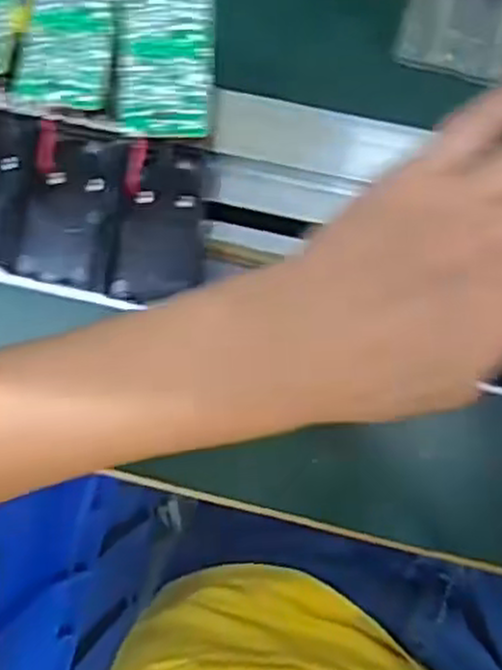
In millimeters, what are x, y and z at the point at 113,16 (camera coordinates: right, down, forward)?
(-61, -140, 329)

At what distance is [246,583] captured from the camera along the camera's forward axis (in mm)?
533

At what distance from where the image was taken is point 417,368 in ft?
0.933

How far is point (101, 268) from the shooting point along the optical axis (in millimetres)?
342

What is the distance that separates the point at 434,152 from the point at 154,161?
12.9 cm

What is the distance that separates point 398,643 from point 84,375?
0.303 meters

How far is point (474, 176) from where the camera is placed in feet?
0.905

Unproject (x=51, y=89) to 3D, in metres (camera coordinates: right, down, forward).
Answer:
(-0.087, -0.108, 0.330)

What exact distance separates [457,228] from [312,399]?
0.083 m

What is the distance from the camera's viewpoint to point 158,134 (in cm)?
32.8

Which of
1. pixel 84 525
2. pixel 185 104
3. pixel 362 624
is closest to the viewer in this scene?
pixel 185 104

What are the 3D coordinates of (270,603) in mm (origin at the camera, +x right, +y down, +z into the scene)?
(13, 176, 517)

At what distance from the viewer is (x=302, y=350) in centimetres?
28.9

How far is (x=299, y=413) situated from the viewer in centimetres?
29.2

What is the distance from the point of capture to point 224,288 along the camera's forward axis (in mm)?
290

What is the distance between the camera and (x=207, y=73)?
1.061 ft

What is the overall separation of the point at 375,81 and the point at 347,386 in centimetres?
20.1

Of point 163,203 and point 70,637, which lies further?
point 70,637

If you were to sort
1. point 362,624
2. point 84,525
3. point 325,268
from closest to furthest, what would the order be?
point 325,268, point 362,624, point 84,525

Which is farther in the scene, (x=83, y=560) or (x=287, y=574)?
(x=83, y=560)

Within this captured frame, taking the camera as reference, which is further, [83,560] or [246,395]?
[83,560]

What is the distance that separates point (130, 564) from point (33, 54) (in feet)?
2.168

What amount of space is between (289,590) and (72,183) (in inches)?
12.20
